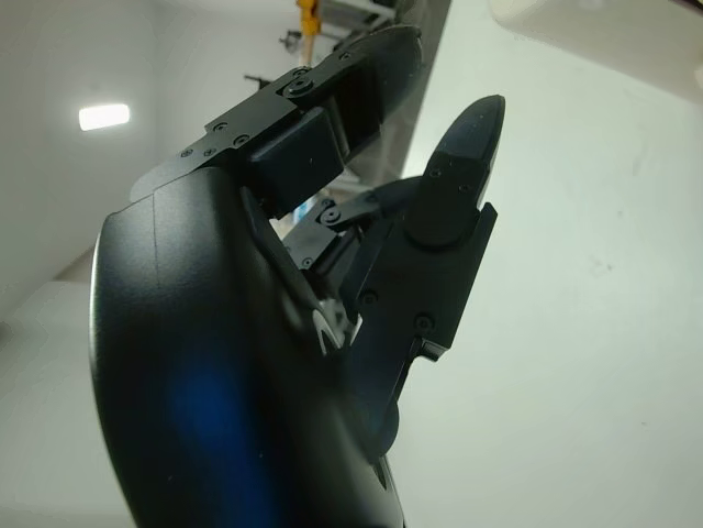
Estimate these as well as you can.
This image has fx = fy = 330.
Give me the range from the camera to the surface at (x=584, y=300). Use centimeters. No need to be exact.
28 cm, roughly.
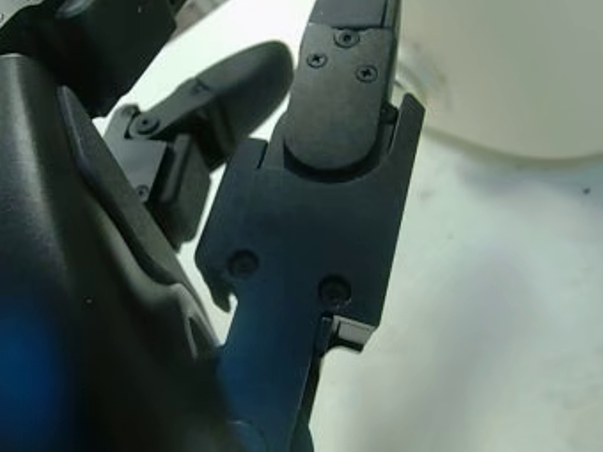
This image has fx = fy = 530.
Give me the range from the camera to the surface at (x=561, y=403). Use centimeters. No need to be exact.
15 cm, roughly.
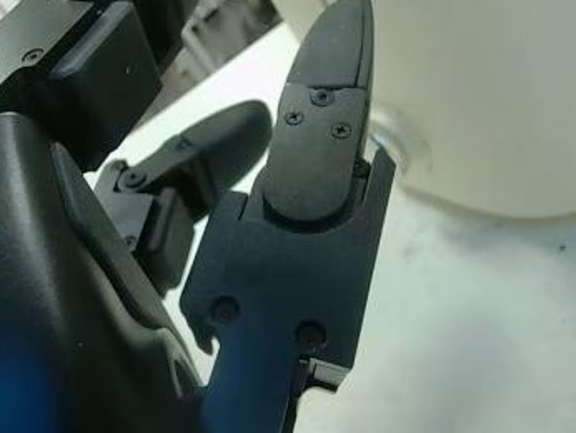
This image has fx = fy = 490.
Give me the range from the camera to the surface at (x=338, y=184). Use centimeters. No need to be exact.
9 cm, roughly.
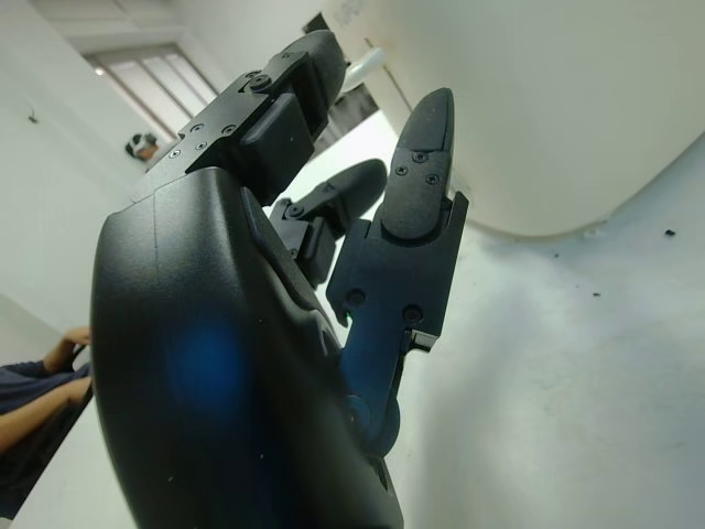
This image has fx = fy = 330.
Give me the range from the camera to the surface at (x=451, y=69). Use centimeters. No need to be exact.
13 cm, roughly.
